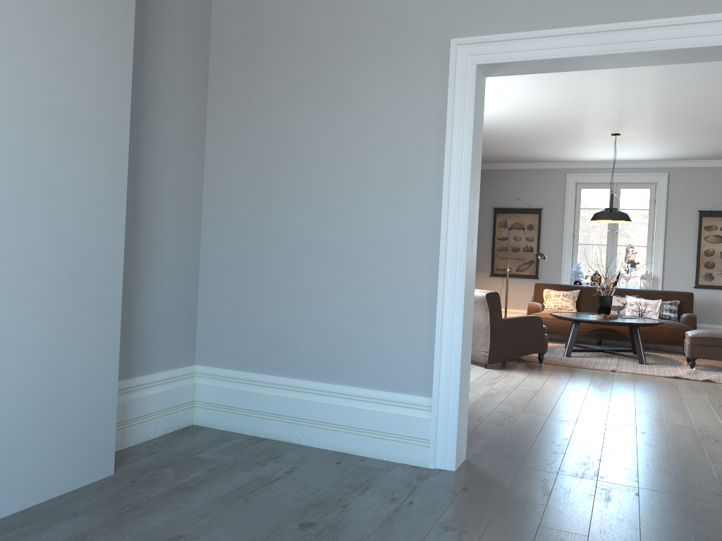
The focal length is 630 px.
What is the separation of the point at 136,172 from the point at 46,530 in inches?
70.4

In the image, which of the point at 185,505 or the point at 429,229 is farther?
the point at 429,229

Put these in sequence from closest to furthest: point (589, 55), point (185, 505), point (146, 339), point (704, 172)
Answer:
point (185, 505), point (589, 55), point (146, 339), point (704, 172)

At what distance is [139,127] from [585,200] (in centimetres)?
802

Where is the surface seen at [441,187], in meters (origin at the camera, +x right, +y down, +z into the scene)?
(0.42, -0.41, 3.24)

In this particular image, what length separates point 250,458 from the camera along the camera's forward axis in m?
3.22

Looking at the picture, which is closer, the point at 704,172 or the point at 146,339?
the point at 146,339

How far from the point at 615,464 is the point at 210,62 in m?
3.31

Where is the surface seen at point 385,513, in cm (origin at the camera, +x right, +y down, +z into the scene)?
(10, 103, 261)

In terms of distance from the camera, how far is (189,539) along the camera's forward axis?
2.28 m

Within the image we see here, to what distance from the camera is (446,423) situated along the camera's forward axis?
3.20 m

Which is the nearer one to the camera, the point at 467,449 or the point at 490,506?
the point at 490,506

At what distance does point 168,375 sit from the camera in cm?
360

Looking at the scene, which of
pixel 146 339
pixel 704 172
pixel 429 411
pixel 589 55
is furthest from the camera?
pixel 704 172

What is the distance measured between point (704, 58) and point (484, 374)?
374 centimetres

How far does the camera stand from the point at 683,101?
605 cm

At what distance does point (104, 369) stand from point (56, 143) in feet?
3.31

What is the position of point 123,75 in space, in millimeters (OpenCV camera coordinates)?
(-1074, -864, 2830)

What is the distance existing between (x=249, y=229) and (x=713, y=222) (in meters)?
7.86

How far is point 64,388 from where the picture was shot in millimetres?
2619

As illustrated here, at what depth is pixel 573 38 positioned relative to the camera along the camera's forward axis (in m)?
2.97

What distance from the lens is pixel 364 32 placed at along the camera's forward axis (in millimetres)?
3417

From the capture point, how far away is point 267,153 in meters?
3.66
